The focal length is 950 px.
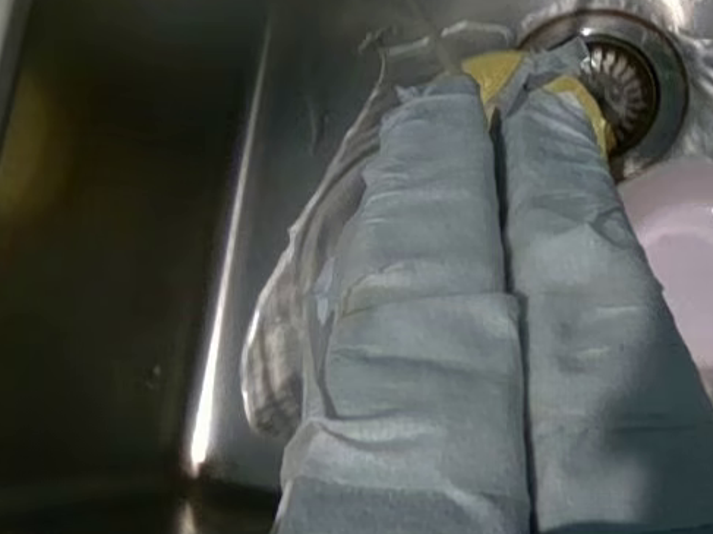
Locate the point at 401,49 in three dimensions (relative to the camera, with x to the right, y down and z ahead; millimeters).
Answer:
(30, -145, 618)

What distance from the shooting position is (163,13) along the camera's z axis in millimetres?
561

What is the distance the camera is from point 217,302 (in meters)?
0.63

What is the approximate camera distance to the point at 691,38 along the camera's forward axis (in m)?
0.55

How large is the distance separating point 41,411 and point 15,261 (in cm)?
8.0

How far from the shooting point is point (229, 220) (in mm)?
632

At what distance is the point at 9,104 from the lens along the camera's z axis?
1.515ft

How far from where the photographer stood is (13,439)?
475 millimetres

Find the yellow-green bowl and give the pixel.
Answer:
[495,68]

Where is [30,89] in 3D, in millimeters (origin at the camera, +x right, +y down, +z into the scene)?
(-163, -89, 472)

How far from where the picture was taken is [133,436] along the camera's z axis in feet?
1.85

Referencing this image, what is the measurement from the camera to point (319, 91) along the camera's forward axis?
2.091ft

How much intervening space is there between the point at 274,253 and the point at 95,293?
5.25 inches

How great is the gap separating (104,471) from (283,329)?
140 millimetres

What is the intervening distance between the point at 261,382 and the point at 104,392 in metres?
0.11
